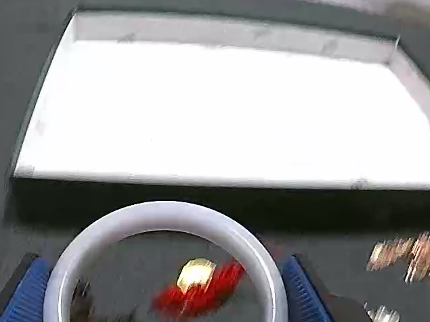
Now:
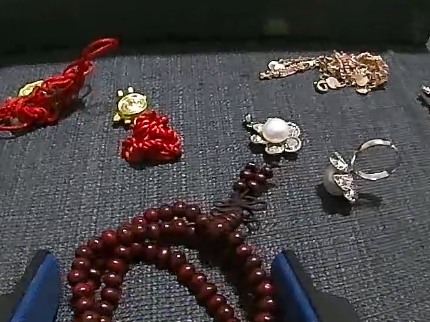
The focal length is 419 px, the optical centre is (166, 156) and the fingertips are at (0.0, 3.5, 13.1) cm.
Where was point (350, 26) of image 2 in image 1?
out of view
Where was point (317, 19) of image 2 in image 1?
[410, 210]
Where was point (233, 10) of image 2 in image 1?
[353, 208]
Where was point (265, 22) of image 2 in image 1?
[373, 216]
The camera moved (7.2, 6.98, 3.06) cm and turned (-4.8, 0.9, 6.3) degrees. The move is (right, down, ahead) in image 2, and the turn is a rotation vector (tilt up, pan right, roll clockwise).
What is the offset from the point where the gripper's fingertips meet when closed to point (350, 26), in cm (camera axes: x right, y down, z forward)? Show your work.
Match in image 1: out of view, so can't triangulate
Depth by eye ~ 20.6 cm
Right of the camera ~ 10.1 cm
Down from the camera ~ -7.2 cm
From the fingertips = (right, down, depth) - fingertips = (10.1, -7.2, 20.6) - (0.0, 3.5, 13.1) = (10.1, -10.7, 7.5) cm
Between the fingers? no
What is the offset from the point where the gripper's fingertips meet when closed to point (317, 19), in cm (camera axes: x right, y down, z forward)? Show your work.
Match in image 1: (410, 210)
Lens distortion: too large to triangulate
Depth by eye ~ 20.1 cm
Right of the camera ~ 7.9 cm
Down from the camera ~ -7.2 cm
From the fingertips = (right, down, depth) - fingertips = (7.9, -7.2, 20.1) - (0.0, 3.5, 13.1) = (7.9, -10.7, 7.0) cm
Between the fingers? no
